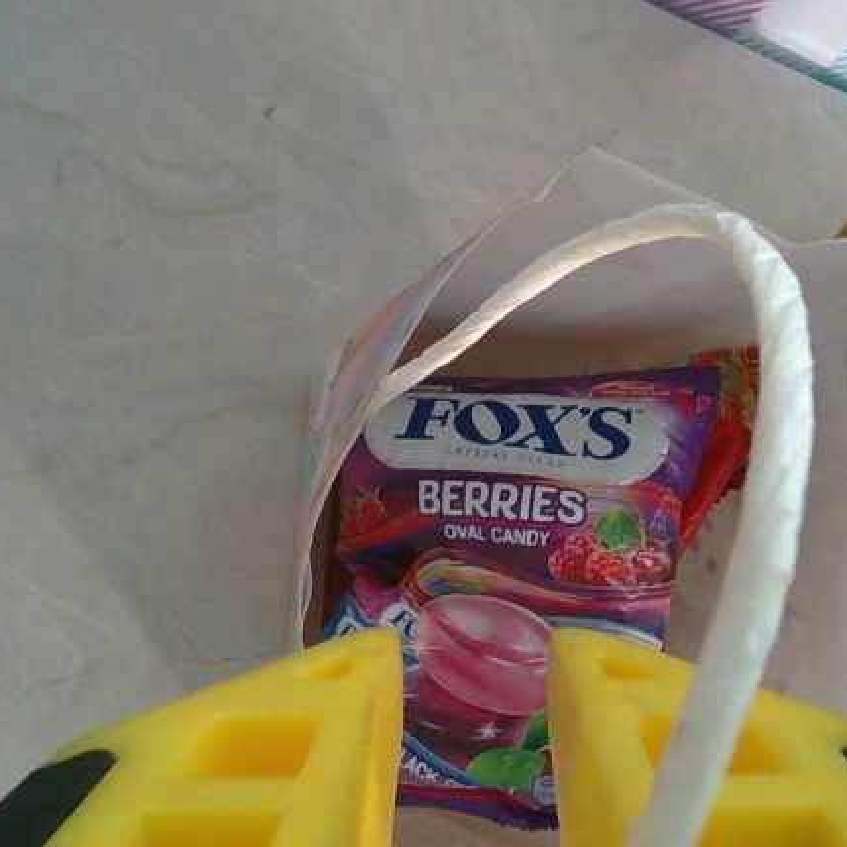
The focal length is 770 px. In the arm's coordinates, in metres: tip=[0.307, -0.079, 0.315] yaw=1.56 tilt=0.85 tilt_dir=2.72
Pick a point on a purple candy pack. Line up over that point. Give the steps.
Purple candy pack: pixel (513, 508)
Going straight down, the gripper lands at: (202, 636)
Error right in the image: about 0.067 m
Error up in the image: about 0.039 m
Image right, in the arm's axes = (cos(yaw), sin(yaw)) = (cos(1.56), sin(1.56)) = (0.011, 1.000)
Image up, in the arm's axes = (-sin(yaw), cos(yaw)) = (-1.000, 0.011)
Move = error right * image right + error up * image up = 0.067 * (0.011, 1.000) + 0.039 * (-1.000, 0.011) = (-0.038, 0.067) m
Target = tip + move = (0.307, -0.079) + (-0.038, 0.067) = (0.269, -0.012) m
Length of the move = sqrt((-0.038)^2 + 0.067^2) = 0.077 m
Lined up before moving (within 0.02 m)? 0.077 >= 0.02, so no
